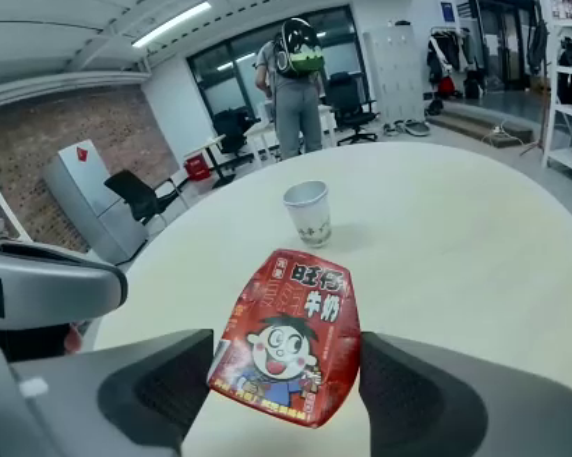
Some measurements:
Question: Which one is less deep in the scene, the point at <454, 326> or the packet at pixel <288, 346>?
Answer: the packet at pixel <288, 346>

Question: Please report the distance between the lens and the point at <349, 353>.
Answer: approximately 8.9 centimetres

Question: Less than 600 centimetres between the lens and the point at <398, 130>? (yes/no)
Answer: yes

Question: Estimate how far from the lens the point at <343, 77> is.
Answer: approximately 285.1 centimetres

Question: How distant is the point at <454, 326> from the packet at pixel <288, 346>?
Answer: approximately 20.0 centimetres

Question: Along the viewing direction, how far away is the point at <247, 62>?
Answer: approximately 392.7 centimetres

